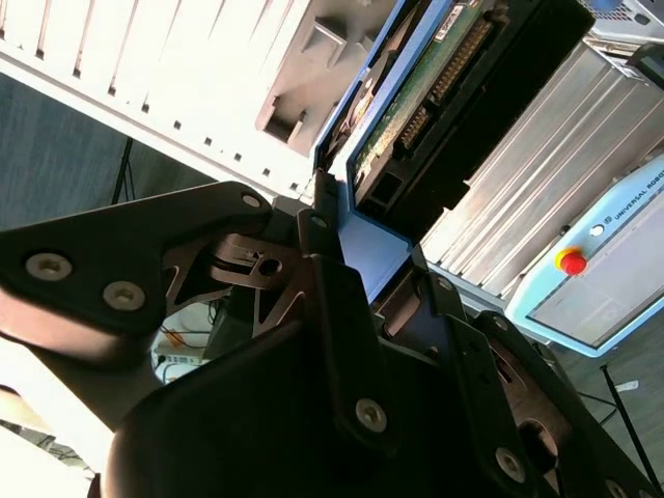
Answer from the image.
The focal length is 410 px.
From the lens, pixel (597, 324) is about 0.62 meters away.
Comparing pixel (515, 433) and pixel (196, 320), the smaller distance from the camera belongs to pixel (515, 433).
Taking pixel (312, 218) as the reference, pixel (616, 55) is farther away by 0.29 meters.
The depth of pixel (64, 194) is 1.43 meters.
